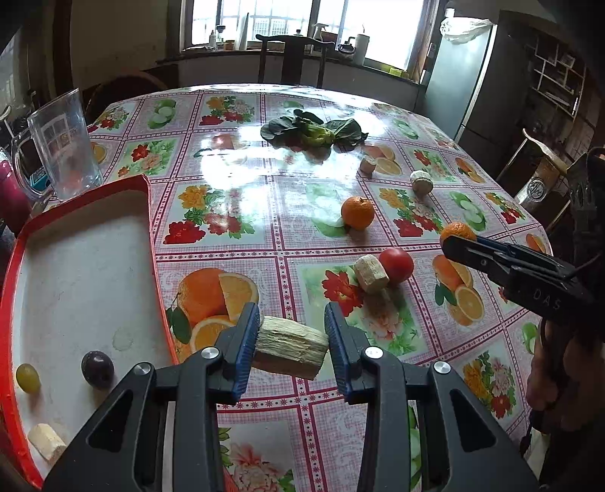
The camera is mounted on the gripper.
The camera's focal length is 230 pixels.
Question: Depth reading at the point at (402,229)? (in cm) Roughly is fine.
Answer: 25 cm.

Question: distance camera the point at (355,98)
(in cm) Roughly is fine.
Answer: 46 cm.

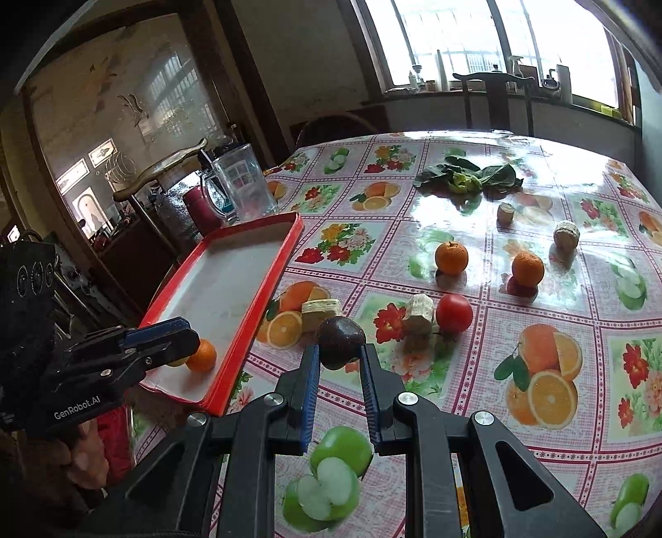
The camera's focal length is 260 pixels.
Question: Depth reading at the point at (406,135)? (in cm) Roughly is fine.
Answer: 47 cm.

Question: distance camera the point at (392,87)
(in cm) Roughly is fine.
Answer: 132 cm.

